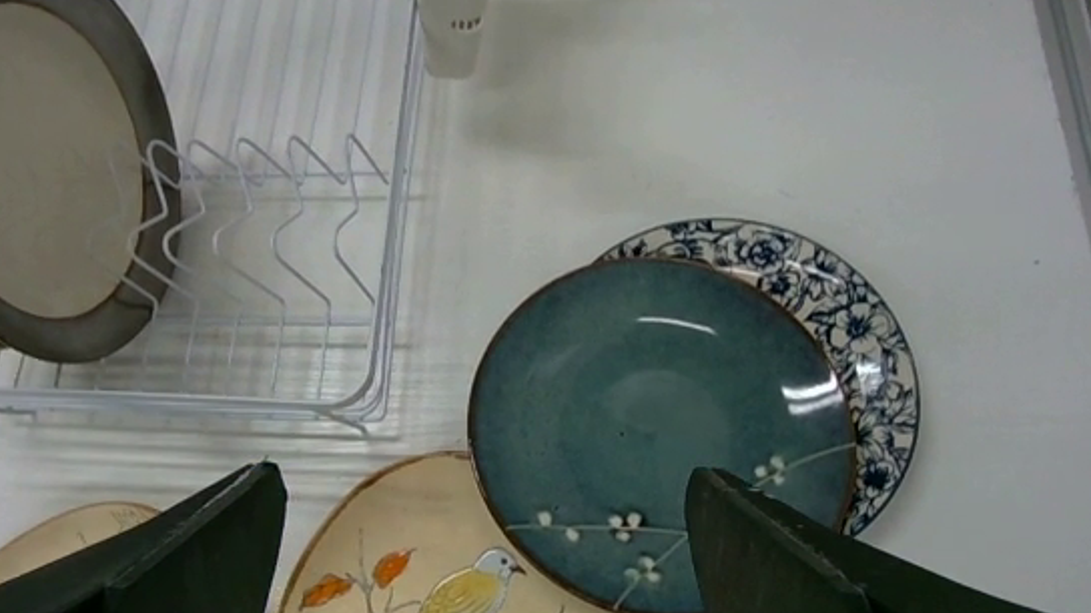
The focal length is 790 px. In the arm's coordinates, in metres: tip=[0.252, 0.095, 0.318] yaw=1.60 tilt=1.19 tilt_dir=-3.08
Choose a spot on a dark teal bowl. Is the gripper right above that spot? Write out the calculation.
Dark teal bowl: at (640, 373)
Where the gripper would land: (542, 590)
Offset right in the image ≈ 0.062 m
Offset up in the image ≈ 0.122 m
Image right, in the arm's axes = (cos(yaw), sin(yaw)) = (cos(1.60), sin(1.60)) = (-0.029, 1.000)
Image up, in the arm's axes = (-sin(yaw), cos(yaw)) = (-1.000, -0.029)
Move = offset right × image right + offset up × image up = 0.062 × (-0.029, 1.000) + 0.122 × (-1.000, -0.029) = (-0.124, 0.058) m
Target = tip + move = (0.252, 0.095) + (-0.124, 0.058) = (0.128, 0.153) m
Distance to move = √((-0.124)² + 0.058²) = 0.137 m
Lined up (within 0.02 m)? 0.137 ≥ 0.02, so no
